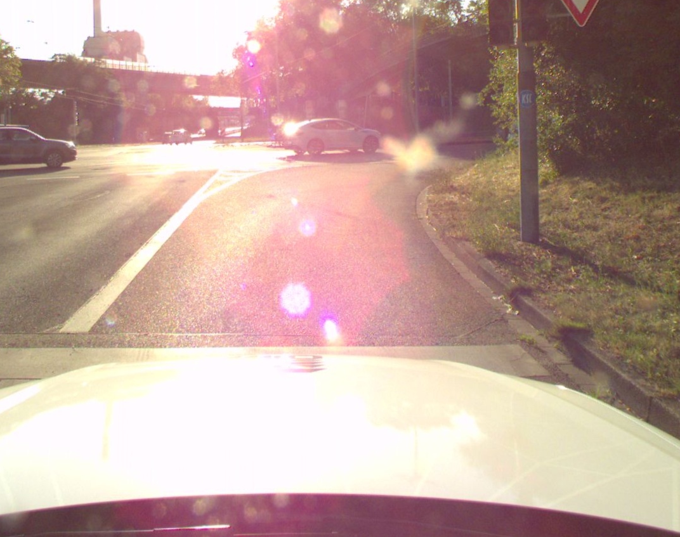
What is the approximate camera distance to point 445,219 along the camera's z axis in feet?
29.9

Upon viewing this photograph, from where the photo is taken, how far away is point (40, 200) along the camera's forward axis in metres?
12.5

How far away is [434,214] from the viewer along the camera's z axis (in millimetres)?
9659

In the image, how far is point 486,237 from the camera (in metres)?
6.94

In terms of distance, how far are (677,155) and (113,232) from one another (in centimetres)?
805

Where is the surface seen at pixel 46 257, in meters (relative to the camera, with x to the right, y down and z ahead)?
(-3.45, -0.10, 6.99)

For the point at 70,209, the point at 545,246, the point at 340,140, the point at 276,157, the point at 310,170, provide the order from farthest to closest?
the point at 340,140
the point at 276,157
the point at 310,170
the point at 70,209
the point at 545,246

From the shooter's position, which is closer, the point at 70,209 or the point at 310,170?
the point at 70,209

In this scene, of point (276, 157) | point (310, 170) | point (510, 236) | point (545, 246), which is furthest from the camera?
point (276, 157)

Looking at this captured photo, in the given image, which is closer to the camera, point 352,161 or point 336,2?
point 352,161

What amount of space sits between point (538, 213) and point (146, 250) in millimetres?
5290

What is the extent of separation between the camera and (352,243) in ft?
26.3

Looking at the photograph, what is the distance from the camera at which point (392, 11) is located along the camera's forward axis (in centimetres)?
6870

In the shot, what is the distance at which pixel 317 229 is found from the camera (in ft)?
29.5

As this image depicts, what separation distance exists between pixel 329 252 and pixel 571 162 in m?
6.08

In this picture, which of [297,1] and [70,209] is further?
[297,1]

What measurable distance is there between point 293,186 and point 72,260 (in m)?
8.05

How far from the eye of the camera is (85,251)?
7.40 m

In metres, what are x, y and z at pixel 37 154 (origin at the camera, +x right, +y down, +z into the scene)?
(-11.31, -4.00, 21.40)

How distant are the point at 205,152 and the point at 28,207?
2033cm

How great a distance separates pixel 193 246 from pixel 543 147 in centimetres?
671

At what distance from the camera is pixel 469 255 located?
7003mm

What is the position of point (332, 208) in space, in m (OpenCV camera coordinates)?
(-0.19, -1.02, 10.84)
